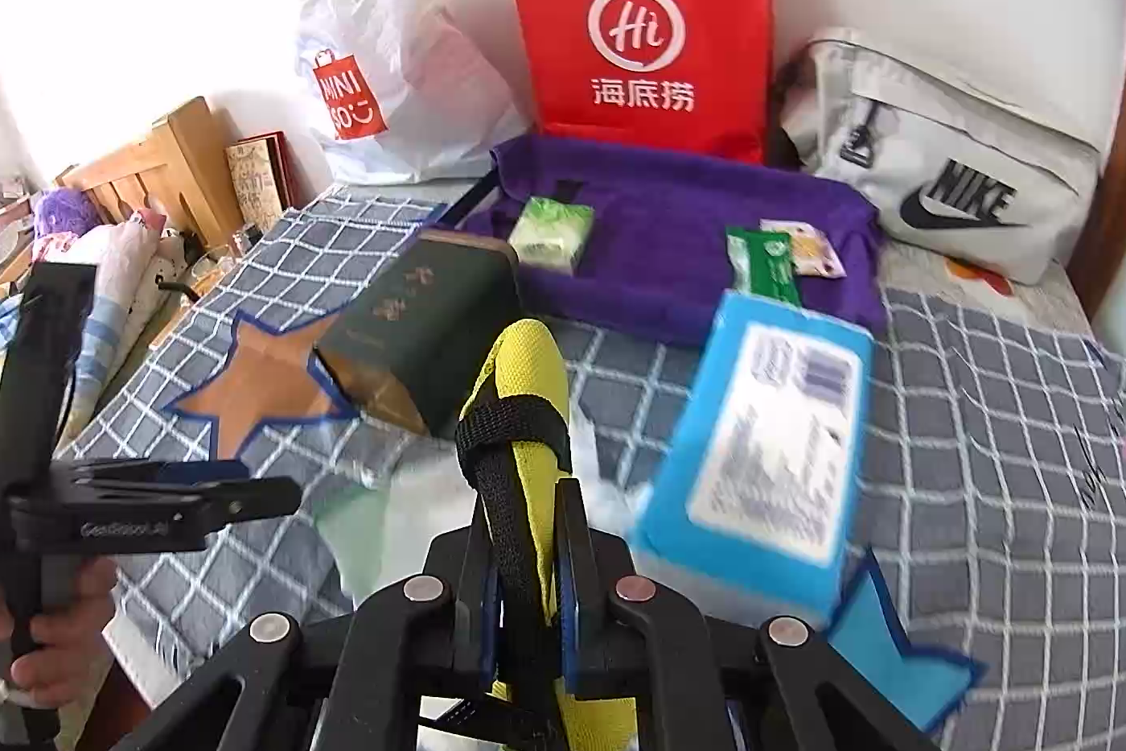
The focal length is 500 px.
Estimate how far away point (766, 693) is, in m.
0.06
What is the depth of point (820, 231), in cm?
36.6
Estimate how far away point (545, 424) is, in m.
0.11
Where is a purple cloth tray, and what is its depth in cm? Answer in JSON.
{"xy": [680, 197], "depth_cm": 42.4}
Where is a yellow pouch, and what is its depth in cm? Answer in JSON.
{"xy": [523, 398], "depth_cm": 11.2}
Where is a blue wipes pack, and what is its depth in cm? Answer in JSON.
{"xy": [761, 447], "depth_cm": 19.5}
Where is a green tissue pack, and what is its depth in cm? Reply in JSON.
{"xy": [552, 229], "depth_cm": 36.7}
